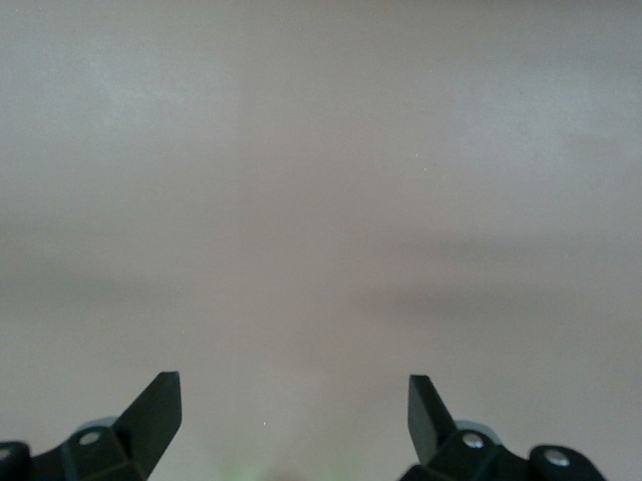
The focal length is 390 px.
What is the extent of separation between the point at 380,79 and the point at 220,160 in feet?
0.80

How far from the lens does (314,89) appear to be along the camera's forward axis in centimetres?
51.9

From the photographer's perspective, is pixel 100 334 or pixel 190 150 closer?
pixel 190 150

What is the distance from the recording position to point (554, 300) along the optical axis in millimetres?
594

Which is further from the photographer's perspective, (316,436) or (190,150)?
(316,436)

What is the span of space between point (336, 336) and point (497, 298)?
0.25 meters

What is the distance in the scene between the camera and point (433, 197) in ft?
1.82

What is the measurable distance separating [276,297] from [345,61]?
13.61 inches

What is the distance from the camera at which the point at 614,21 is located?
0.51m

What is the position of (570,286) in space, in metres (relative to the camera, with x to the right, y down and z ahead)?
(0.378, 0.068, 0.590)

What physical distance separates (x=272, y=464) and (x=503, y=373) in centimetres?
41.4

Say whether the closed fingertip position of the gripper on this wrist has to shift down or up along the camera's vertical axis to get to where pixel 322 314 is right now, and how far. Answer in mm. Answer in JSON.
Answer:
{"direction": "down", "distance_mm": 51}

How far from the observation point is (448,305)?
0.59m

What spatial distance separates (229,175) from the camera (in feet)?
1.78

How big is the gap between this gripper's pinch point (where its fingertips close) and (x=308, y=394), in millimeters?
499

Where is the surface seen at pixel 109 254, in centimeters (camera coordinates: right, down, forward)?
(-31.3, 1.8, 56.5)

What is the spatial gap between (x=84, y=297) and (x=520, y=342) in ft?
2.21

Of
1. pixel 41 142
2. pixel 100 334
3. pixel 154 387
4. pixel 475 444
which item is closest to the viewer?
pixel 475 444

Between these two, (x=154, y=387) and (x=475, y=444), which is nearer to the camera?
(x=475, y=444)

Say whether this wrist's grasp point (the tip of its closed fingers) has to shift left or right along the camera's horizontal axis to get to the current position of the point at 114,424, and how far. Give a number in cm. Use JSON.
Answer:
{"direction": "left", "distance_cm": 5.2}

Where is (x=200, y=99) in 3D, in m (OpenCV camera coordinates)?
(-0.166, -0.191, 0.519)

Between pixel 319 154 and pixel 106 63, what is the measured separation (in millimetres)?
303

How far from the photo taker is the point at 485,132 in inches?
21.11

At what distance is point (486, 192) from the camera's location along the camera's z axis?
1.822ft

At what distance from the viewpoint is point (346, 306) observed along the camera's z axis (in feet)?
1.94

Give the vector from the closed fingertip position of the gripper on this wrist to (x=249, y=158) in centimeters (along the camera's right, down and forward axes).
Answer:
(-9.2, -17.5, 37.5)

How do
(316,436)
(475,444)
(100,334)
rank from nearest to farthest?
(475,444)
(100,334)
(316,436)
